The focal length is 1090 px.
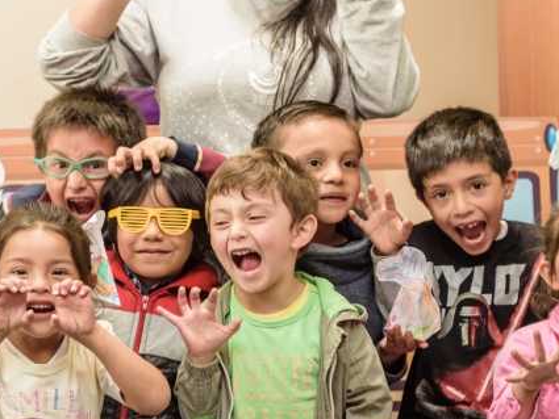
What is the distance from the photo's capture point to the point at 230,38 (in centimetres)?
274

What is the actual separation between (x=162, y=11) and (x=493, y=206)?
3.18ft

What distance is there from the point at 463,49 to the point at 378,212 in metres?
3.66

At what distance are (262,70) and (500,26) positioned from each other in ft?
6.85

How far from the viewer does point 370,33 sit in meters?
2.73

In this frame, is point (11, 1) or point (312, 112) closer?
point (312, 112)

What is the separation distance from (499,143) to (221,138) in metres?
0.69

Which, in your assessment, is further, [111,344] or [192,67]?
[192,67]

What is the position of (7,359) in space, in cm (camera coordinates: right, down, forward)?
(-57, 32, 228)

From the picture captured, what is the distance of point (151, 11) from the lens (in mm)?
2806

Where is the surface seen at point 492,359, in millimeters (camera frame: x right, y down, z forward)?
(503, 354, 2599)

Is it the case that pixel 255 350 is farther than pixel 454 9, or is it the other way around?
pixel 454 9

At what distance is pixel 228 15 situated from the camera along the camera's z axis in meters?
2.78

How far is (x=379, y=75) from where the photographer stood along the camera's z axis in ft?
9.01

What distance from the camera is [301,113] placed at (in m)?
2.61

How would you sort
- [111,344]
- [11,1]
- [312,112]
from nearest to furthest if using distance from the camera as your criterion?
1. [111,344]
2. [312,112]
3. [11,1]

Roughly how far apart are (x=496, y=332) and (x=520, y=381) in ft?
1.06

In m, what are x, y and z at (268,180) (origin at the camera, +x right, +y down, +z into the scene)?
(-0.02, -0.06, 2.38)

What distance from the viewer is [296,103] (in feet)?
8.72

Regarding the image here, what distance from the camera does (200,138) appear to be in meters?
2.77

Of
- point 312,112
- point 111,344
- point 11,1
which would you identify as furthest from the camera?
point 11,1

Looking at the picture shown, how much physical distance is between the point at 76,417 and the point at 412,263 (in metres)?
0.84

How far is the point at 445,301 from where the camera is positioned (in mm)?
2638
